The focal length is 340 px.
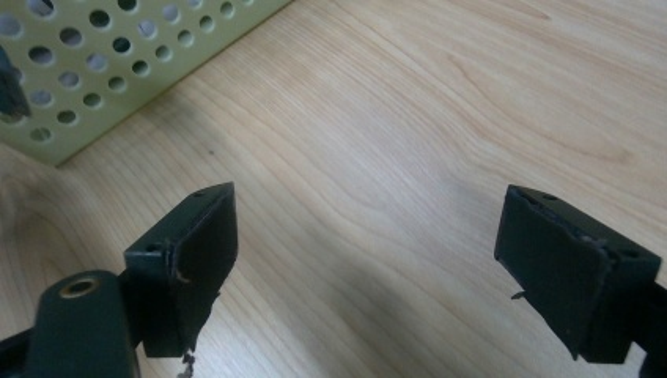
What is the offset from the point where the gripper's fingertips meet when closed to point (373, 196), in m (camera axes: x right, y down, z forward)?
(0.010, -0.005, 0.045)

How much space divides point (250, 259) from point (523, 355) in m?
0.113

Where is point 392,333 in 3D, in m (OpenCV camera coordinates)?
(0.023, 0.055, 0.131)

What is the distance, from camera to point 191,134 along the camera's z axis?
0.614ft

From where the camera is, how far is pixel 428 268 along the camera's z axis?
0.461 ft

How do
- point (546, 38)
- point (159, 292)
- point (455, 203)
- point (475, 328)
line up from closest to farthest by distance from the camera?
point (159, 292), point (475, 328), point (455, 203), point (546, 38)

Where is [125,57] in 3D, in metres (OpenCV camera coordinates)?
(-0.106, -0.068, 0.173)

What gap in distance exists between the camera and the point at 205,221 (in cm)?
7.9

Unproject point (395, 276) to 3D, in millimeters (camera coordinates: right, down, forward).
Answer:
(26, 36, 141)

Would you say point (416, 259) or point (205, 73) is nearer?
point (416, 259)

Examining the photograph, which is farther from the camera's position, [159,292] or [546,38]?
[546,38]

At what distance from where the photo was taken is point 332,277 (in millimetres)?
144

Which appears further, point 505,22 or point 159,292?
point 505,22

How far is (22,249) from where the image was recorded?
168mm

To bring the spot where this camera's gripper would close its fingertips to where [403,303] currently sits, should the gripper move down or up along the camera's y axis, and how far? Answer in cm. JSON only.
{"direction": "down", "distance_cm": 3.7}

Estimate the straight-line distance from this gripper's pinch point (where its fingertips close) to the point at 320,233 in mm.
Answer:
45

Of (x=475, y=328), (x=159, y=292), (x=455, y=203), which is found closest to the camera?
(x=159, y=292)

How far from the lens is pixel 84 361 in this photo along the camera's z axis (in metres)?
0.046

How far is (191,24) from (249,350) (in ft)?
0.554

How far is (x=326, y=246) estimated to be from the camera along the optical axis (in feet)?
0.492

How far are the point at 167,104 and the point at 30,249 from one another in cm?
10.0

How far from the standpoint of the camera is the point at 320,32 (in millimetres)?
210

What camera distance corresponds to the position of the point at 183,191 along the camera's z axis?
0.563 ft

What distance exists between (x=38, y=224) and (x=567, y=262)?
22.4cm

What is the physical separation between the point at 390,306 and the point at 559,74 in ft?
0.480

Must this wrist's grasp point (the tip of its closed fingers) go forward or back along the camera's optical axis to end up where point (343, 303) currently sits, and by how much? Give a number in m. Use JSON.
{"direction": "forward", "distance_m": 0.026}

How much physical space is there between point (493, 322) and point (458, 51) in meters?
0.142
